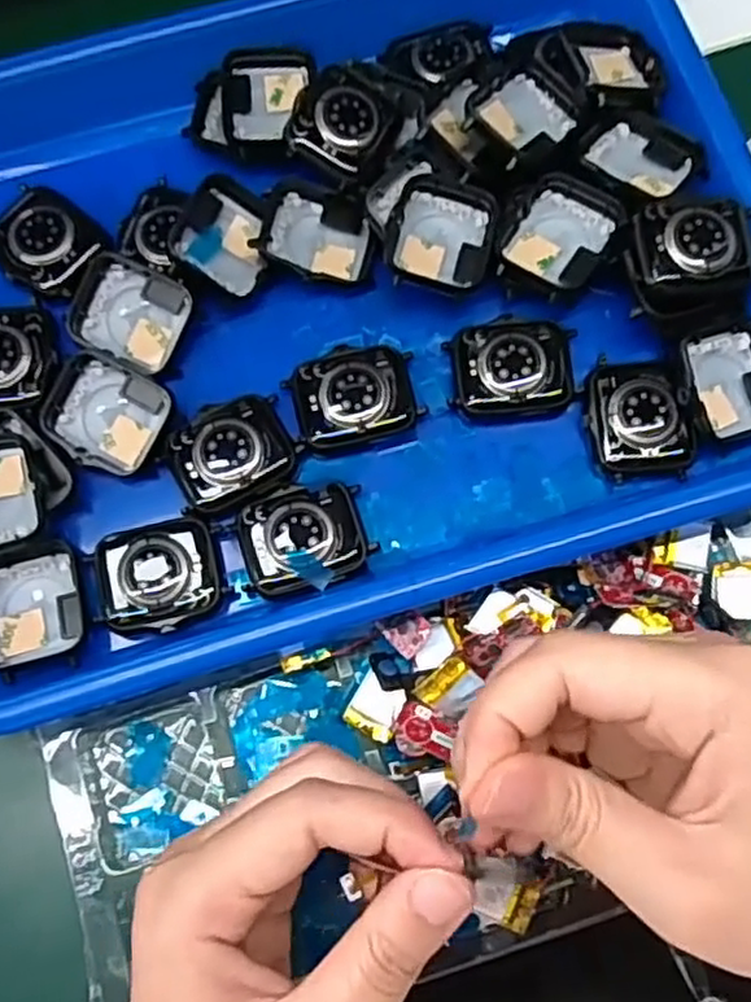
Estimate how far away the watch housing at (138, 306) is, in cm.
30.2
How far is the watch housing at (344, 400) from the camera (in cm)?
29.6
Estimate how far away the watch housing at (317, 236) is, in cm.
31.0
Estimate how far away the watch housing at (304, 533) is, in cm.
28.3
